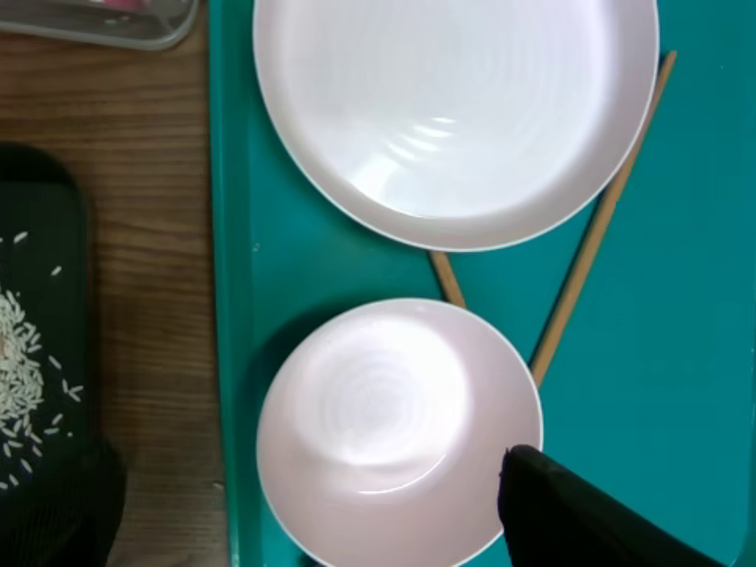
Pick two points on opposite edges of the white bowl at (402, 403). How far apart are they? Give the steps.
Real size ≈ 12.7 cm
Edges: (259, 433), (542, 433)
Size in the image = 542 − 259 = 283 px
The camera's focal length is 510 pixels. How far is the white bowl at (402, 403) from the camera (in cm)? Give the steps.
Depth = focal length × real size ÷ size in the image = 510 × 12.7 ÷ 283 = 22.9 cm
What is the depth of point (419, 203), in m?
0.242
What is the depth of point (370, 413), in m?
0.239
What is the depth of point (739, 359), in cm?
27.7
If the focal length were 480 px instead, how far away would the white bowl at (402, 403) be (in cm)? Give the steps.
Depth = focal length × real size ÷ size in the image = 480 × 12.7 ÷ 283 = 21.5 cm
